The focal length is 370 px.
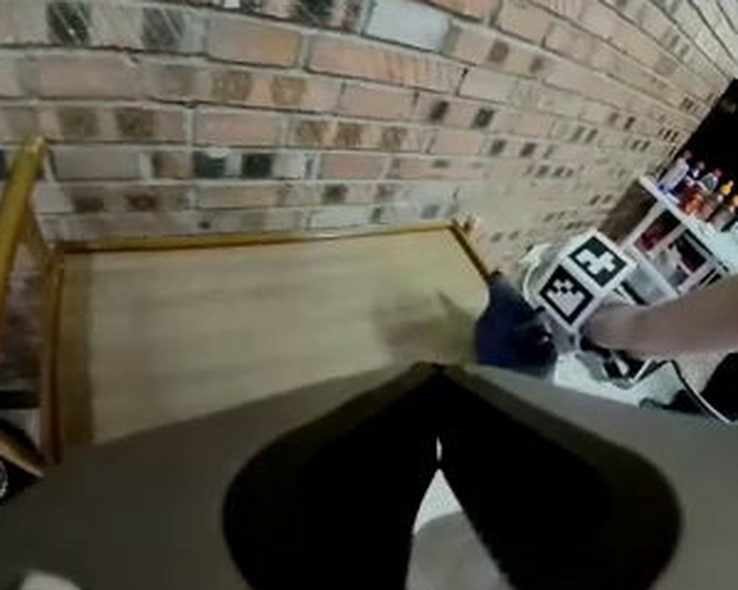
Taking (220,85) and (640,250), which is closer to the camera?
(220,85)

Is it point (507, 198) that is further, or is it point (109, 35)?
point (507, 198)

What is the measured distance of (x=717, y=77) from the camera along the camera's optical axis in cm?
74.5

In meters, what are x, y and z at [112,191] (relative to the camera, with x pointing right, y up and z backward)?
(-0.354, 0.120, -0.458)

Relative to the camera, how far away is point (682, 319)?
292 mm

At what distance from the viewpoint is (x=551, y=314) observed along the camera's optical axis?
384 mm

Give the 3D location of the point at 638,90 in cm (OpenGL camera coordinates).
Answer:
(65.4, 46.7, -66.5)

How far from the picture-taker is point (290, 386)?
452 mm

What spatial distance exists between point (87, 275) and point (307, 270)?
0.952 ft

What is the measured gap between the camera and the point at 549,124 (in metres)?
0.659

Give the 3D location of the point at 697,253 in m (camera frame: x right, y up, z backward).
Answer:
(1.194, 0.081, -1.072)

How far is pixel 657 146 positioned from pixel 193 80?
133.9 centimetres

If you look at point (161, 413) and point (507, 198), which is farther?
point (507, 198)

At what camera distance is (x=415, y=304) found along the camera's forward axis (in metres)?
0.577

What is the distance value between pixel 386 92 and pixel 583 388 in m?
1.434

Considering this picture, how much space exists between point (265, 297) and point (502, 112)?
0.505 meters

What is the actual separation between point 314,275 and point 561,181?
0.725 m

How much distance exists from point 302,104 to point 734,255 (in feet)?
4.648

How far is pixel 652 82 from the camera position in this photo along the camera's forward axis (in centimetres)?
65.6

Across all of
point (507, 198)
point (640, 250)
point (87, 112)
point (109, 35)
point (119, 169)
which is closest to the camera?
point (109, 35)

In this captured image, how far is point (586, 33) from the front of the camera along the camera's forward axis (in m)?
0.474

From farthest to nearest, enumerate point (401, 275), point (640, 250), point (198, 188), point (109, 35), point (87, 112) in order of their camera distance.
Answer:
point (640, 250) > point (401, 275) > point (198, 188) > point (87, 112) > point (109, 35)

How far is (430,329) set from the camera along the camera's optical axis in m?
0.558
